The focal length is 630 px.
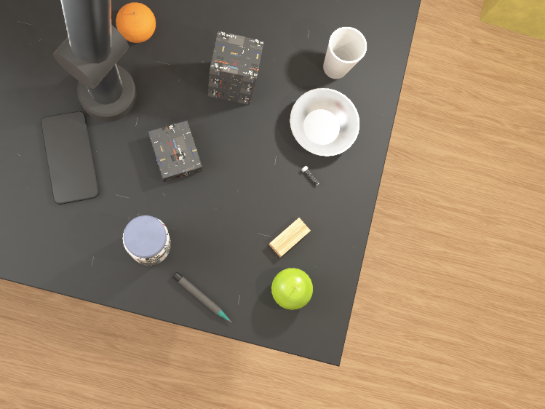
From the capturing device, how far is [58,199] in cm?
106.0

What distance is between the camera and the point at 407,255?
1930 millimetres

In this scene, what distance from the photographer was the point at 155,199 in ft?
3.570

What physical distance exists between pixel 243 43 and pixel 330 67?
18.2 cm

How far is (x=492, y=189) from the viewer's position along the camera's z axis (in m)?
2.003

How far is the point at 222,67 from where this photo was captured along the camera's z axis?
1011mm

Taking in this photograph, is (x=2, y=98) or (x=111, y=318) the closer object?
(x=2, y=98)

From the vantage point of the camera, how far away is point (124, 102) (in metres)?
1.076

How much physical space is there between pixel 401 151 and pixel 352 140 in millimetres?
914

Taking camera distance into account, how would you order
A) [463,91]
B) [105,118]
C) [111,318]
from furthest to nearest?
[463,91] → [111,318] → [105,118]

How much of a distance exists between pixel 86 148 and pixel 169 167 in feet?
0.492

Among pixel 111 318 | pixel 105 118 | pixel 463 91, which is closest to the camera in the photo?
pixel 105 118

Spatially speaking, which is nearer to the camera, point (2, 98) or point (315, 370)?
point (2, 98)

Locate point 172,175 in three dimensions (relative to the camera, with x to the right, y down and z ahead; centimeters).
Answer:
(-16.9, -5.0, 106.6)

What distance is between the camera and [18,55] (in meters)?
1.104

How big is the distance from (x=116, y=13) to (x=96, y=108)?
19.6 centimetres

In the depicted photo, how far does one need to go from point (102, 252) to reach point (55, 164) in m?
0.169

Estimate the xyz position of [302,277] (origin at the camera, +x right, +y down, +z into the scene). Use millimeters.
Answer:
(49, 120, 1037)

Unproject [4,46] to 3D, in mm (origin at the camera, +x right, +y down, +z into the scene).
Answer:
(-470, -277, 1103)

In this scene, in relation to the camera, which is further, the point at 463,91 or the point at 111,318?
the point at 463,91

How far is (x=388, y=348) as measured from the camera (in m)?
1.871

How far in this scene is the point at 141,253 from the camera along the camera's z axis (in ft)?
3.141

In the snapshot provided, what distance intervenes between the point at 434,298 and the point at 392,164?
42.8cm
